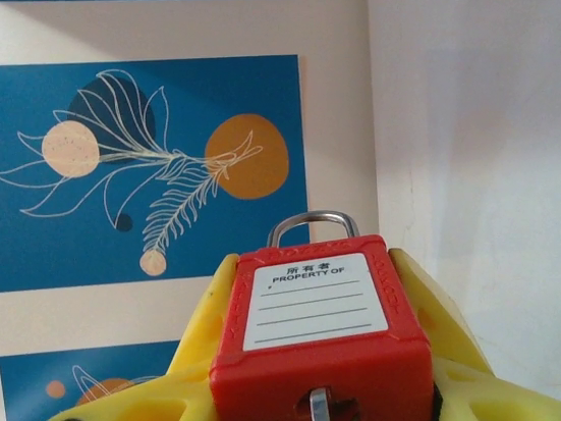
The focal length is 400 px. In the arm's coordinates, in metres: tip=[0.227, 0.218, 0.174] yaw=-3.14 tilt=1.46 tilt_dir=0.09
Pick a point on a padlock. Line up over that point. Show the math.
Padlock: at (317, 306)
Spot straight below the gripper: right of the picture
Error right in the picture ≈ 0.001 m
Error up in the picture ≈ 0.023 m
Picture right, in the arm's axes = (cos(yaw), sin(yaw)) = (cos(-3.14), sin(-3.14)) = (-1.000, -0.002)
Picture up, in the arm's axes = (-sin(yaw), cos(yaw)) = (0.002, -1.000)
Move = error right * picture right + error up * picture up = 0.001 * (-1.000, -0.002) + 0.023 * (0.002, -1.000) = (-0.001, -0.023) m
New position = tip + move = (0.227, 0.218) + (-0.001, -0.023) = (0.226, 0.195) m
Length of the move = sqrt((-0.001)^2 + (-0.023)^2) = 0.023 m
Lined up already (within 0.02 m)? 0.023 >= 0.02, so no
